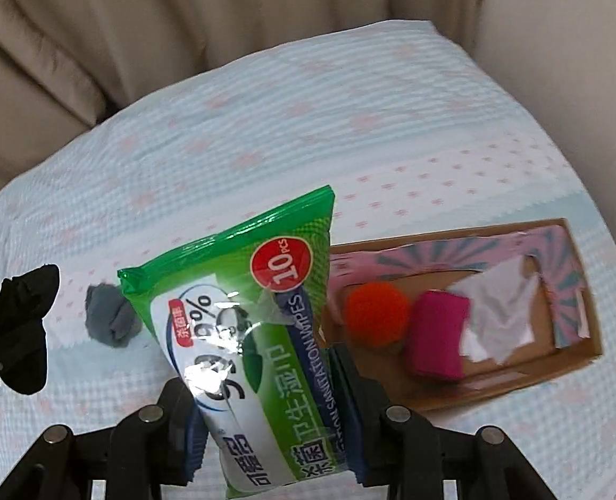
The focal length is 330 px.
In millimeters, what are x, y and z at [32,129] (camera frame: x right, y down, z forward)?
(-701, -331, 581)

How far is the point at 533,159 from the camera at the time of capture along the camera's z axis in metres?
0.447

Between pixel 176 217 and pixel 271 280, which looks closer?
pixel 271 280

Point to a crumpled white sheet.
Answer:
(497, 318)

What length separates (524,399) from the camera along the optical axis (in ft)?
1.018

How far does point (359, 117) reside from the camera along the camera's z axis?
1.717ft

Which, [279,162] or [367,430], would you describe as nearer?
[367,430]

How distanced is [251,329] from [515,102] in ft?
2.244

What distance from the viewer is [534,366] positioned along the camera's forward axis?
1.049 feet

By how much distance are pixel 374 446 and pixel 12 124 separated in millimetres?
972

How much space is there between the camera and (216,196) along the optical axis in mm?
497

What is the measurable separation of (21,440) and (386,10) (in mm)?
1239

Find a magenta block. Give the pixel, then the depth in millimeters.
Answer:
[436,335], 328 millimeters

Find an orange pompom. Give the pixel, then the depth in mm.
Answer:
[377, 314], 345 mm

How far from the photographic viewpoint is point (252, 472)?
0.272ft

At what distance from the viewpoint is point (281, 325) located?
0.267 feet

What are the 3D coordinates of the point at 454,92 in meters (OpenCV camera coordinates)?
(0.284, -0.299, 0.526)

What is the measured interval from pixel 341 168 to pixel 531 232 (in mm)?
290

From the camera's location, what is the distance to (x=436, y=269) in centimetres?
38.0

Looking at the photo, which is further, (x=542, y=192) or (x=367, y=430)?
(x=542, y=192)
